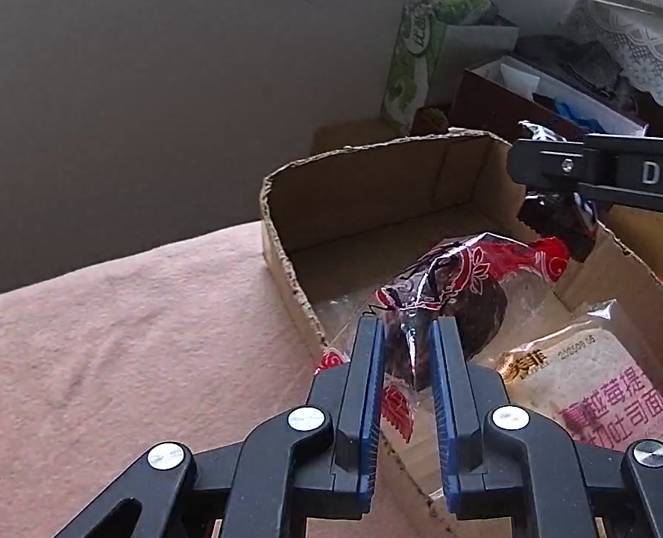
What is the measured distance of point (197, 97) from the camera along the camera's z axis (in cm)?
65.5

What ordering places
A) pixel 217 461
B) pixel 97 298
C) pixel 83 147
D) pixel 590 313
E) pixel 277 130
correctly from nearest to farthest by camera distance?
pixel 217 461, pixel 590 313, pixel 97 298, pixel 83 147, pixel 277 130

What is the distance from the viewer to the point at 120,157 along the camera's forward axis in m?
0.657

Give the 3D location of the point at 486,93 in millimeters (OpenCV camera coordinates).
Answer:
(235, -269, 639)

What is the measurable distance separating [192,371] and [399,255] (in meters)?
0.144

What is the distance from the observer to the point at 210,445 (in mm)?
200

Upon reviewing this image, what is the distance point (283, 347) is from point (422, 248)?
11.3 cm

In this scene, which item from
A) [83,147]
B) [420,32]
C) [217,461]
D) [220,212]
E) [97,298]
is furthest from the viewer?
[220,212]

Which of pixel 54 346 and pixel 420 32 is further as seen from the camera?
pixel 420 32

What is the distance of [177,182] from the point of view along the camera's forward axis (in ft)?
2.461

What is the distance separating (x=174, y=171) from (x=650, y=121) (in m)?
1.063

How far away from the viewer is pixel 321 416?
0.082 meters

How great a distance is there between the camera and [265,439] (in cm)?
7.8

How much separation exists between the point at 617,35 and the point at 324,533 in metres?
1.127

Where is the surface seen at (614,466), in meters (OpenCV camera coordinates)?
(0.048, 0.037, 0.065)

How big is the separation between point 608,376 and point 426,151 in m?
0.171

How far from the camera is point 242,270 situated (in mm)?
271

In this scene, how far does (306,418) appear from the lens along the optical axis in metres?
0.083

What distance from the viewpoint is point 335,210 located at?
0.272m

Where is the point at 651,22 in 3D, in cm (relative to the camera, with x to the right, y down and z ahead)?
(78.9, -61.0, 81.9)

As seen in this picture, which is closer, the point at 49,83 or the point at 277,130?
the point at 49,83

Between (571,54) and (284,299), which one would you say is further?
(571,54)

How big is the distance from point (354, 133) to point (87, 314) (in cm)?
69.0
